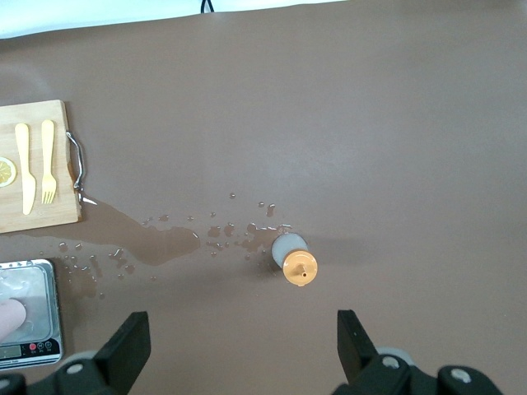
Depth-wise, along the approach, the bottle at 290,250 lies in front of the fingers by thirty-seven centimetres.
The TCP must translate sideways to align with the bottle at 290,250, by six centimetres right.
